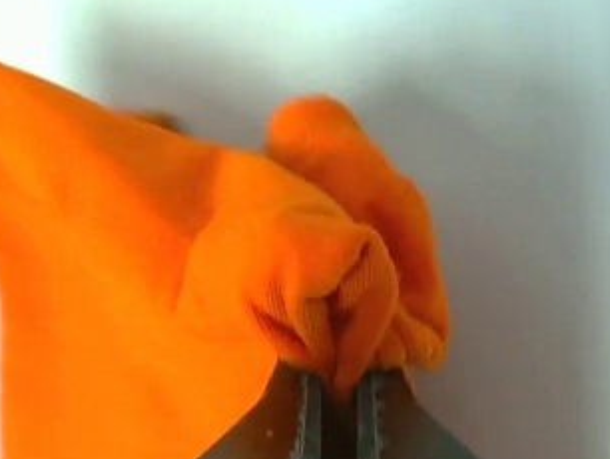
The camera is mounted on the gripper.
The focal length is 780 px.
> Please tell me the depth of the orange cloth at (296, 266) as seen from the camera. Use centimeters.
Its depth is about 13.4cm.
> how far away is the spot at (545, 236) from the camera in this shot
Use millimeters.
It's roughly 215mm from the lens.
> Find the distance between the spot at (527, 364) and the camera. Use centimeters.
Somewhere near 22.1cm.
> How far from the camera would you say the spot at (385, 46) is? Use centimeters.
Roughly 24.2cm.
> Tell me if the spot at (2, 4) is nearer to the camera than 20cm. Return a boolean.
False
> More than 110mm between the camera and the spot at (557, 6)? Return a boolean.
True
